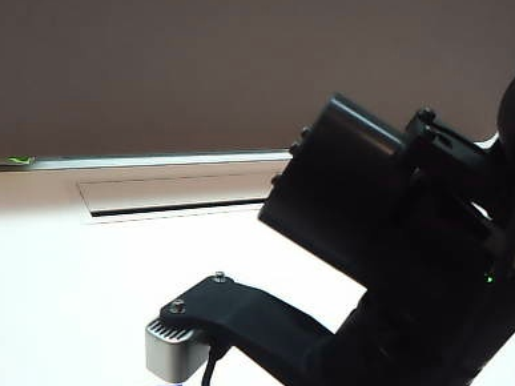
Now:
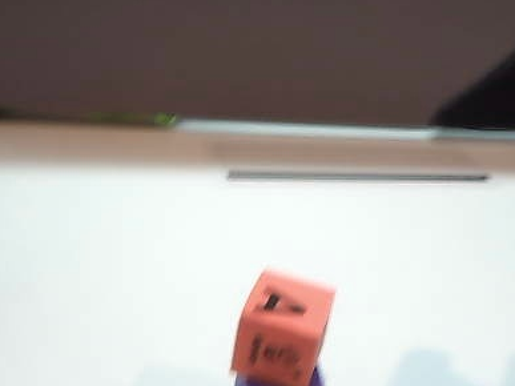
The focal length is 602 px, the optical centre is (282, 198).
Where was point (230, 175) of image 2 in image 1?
[91, 213]
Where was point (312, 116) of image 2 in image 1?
[176, 147]
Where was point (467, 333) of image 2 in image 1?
hidden
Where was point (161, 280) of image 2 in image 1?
[18, 335]
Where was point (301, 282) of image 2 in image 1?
hidden
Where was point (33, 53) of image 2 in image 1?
out of view
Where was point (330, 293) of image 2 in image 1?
hidden
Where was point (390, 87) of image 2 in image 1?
[251, 113]
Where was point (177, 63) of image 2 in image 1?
[26, 101]
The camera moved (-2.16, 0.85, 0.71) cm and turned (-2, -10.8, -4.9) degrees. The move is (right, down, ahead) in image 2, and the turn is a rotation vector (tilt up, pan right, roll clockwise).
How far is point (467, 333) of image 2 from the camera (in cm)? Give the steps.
In image 1: hidden, so can't triangulate
Depth by eye ≈ 53.4 cm
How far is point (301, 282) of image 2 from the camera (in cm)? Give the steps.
In image 1: hidden, so can't triangulate
Depth by eye ≈ 39.3 cm
